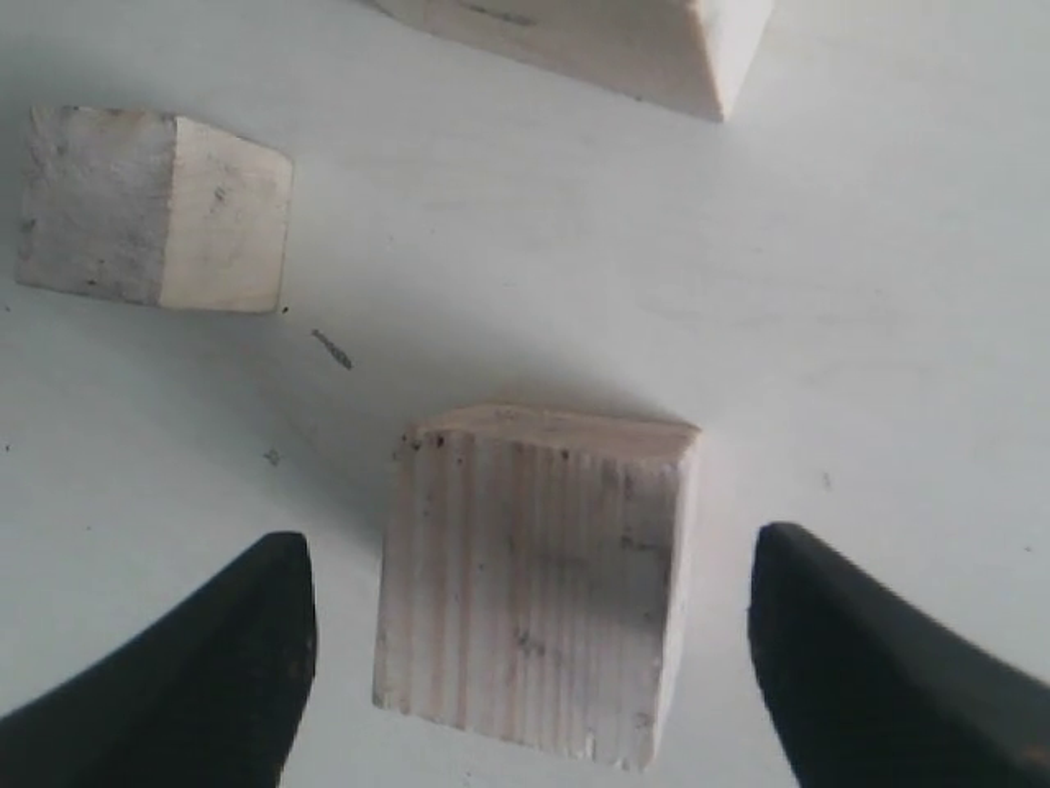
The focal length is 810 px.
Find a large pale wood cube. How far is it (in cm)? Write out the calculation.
Pixel: (155, 209)
Endpoints: (144, 303), (164, 114)
Size in the image = sqrt((164 - 144)^2 + (303 - 114)^2) = 190 px
Real size: about 3.9 cm
Depth = focal length * real size / size in the image = 810 * 3.9 / 190 = 16.6 cm
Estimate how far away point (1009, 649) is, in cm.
15.6
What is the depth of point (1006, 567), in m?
0.15
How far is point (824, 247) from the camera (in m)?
0.16
